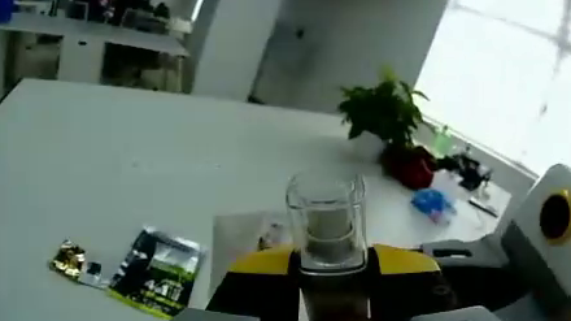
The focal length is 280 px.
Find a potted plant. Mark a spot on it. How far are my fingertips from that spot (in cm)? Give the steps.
Where the fingertips would meet: at (319, 236), depth ≈ 12.4 cm
Potted plant: at (383, 109), depth ≈ 103.8 cm
Ahead = object depth - fingertip depth = 103.8 - 12.4 = 91.4 cm
Right of the fingertips ≈ 22.9 cm
Down from the fingertips ≈ -12.8 cm
Straight-line distance = sqrt(ahead^2 + right^2 + down^2) = sqrt(91.4^2 + 22.9^2 + (-12.8)^2) = 95.1 cm
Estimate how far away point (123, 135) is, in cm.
58.6
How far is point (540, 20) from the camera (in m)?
1.646
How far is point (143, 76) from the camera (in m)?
2.532
